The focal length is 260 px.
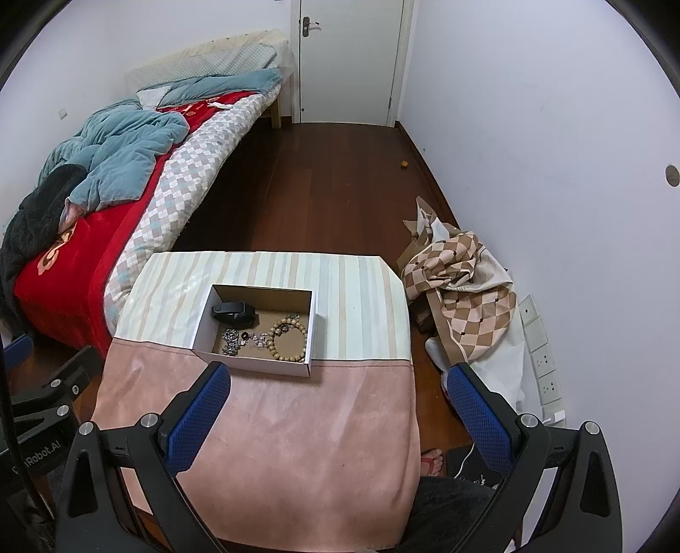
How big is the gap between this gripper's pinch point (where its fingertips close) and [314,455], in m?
0.279

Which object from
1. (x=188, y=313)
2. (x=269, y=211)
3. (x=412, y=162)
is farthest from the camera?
(x=412, y=162)

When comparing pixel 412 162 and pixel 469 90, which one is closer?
pixel 469 90

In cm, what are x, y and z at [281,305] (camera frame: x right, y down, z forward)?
(-9.3, 2.7, 43.0)

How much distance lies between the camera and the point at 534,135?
53.1 cm

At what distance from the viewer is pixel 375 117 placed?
1.933 metres

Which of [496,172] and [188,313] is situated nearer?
[188,313]

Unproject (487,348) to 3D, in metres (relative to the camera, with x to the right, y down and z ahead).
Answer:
(0.428, 0.169, 0.649)

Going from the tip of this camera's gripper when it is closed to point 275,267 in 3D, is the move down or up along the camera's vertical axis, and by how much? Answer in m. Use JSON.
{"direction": "up", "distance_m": 0.079}

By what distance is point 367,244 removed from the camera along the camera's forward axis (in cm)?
114.9

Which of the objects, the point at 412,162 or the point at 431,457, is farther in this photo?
the point at 412,162

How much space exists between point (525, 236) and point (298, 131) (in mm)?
1873

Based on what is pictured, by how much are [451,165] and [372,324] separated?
113.1cm

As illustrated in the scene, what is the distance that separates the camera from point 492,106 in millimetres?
697

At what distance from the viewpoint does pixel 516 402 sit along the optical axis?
1.876 ft

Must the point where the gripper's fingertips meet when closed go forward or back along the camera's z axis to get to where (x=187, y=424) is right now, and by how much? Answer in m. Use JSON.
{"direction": "back", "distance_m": 0.060}

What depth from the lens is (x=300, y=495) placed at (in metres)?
0.282

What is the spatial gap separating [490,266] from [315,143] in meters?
1.522

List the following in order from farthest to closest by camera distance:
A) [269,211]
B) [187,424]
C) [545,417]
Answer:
[269,211], [545,417], [187,424]

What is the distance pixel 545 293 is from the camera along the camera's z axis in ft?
1.935

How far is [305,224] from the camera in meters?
1.198

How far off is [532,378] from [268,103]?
187.7 centimetres

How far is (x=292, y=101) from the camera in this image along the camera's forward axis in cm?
177.1

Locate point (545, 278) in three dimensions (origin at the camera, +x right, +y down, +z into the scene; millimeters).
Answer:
(610, -32, 592)

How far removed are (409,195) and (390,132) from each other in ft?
3.180

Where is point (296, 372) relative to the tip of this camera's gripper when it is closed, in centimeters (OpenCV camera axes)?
(-6.2, 8.4, 23.6)

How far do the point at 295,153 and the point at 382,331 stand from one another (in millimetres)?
1579
